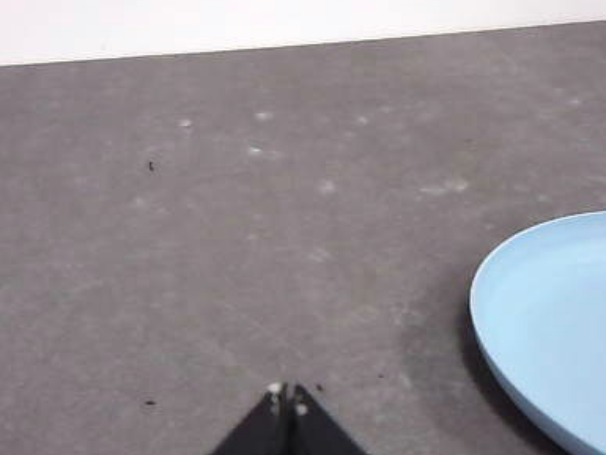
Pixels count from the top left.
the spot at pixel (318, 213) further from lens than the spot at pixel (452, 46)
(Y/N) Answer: N
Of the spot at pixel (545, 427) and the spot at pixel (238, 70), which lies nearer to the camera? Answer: The spot at pixel (545, 427)
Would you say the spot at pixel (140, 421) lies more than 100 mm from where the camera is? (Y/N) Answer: Y
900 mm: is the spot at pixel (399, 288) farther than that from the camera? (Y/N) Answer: N
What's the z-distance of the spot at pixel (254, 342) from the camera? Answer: 339 mm
